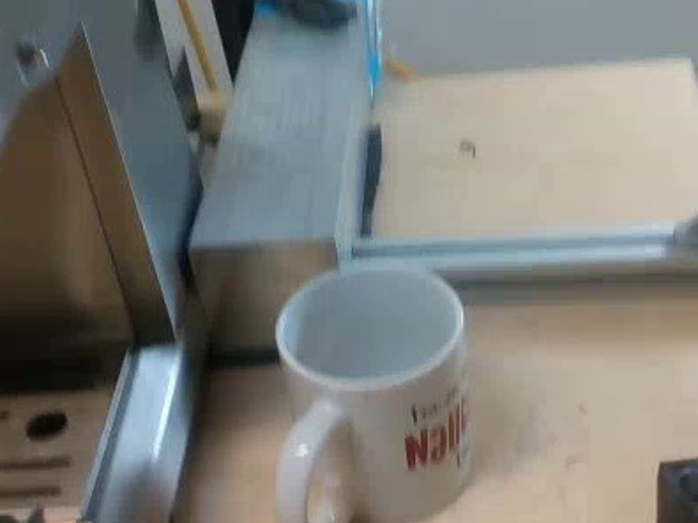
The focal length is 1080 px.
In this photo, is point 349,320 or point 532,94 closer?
point 349,320

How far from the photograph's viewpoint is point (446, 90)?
816mm

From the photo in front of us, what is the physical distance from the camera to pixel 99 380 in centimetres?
51.0

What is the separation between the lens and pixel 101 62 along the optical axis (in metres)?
0.468

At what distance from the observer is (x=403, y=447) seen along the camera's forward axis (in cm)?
45.7

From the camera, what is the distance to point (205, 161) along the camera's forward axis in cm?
64.4

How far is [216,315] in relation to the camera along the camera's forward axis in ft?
1.897

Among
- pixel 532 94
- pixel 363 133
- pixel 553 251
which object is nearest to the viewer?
pixel 553 251

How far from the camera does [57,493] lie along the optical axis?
453 mm

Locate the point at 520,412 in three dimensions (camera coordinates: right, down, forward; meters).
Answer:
(0.086, 0.076, 0.541)

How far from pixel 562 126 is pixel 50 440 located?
431 millimetres

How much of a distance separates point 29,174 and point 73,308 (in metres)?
0.076

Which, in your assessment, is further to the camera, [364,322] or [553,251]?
[553,251]

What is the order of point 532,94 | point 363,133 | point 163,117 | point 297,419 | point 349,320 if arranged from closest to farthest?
point 297,419, point 349,320, point 163,117, point 363,133, point 532,94

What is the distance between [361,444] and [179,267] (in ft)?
0.494

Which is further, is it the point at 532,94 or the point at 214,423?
the point at 532,94

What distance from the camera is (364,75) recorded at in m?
0.746

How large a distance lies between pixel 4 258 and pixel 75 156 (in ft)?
0.226

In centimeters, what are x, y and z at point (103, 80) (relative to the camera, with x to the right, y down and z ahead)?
(-10.6, -7.8, 46.8)

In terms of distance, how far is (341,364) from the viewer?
0.513m

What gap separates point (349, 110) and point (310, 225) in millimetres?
122

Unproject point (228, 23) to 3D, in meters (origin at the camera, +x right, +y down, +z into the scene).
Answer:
(-0.090, -0.178, 0.824)

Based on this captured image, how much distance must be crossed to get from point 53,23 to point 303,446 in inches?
7.57
